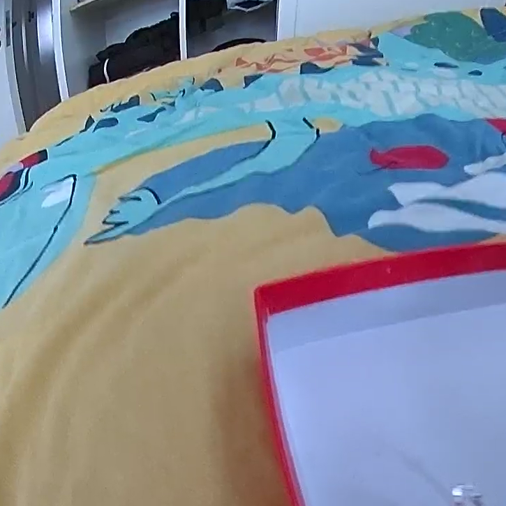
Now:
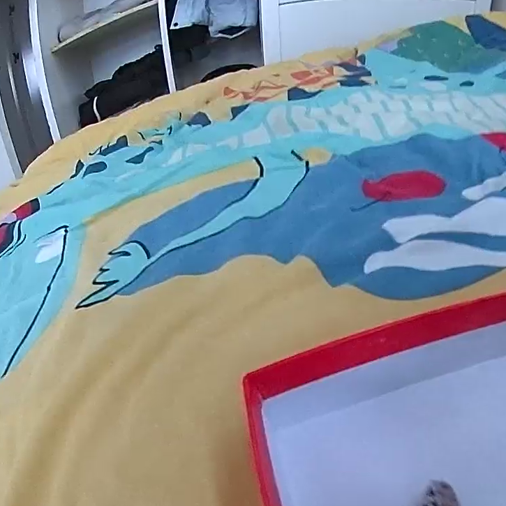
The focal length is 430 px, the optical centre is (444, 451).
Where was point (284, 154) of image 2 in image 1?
[295, 121]
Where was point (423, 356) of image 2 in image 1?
[423, 294]
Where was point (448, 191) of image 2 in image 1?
[450, 165]
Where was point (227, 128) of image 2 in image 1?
[239, 94]
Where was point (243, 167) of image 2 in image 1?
[255, 130]
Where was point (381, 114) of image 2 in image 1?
[391, 92]
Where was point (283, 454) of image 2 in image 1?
[282, 373]
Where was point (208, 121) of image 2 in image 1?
[220, 87]
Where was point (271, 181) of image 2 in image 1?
[282, 144]
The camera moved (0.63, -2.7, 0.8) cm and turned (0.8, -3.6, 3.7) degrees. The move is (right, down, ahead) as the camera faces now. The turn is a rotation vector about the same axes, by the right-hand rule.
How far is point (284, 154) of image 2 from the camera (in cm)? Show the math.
In image 1: (295, 121)
Lens distortion: too large to triangulate
Depth by eye ≈ 30.3 cm
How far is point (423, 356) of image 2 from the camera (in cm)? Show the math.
In image 1: (423, 294)
Lens distortion: too large to triangulate
Depth by eye ≈ 17.0 cm
